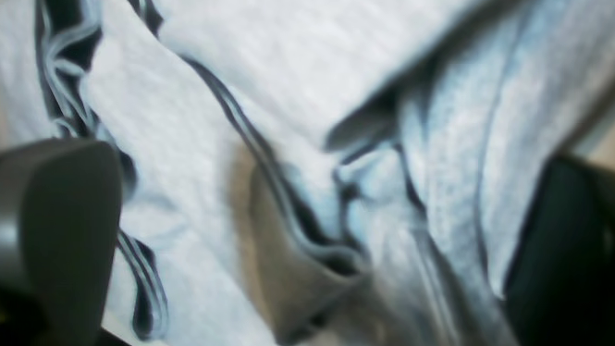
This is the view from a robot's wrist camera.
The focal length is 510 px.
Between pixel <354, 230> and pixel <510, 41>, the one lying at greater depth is pixel <354, 230>.
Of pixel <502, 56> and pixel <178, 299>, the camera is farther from pixel <178, 299>.
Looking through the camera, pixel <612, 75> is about 94 mm away.
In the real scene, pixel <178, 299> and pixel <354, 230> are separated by 141 mm, point to point.
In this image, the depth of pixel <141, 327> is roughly 270 mm.
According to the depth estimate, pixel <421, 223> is 108 mm from the camera.
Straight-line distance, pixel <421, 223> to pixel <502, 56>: 36 mm.
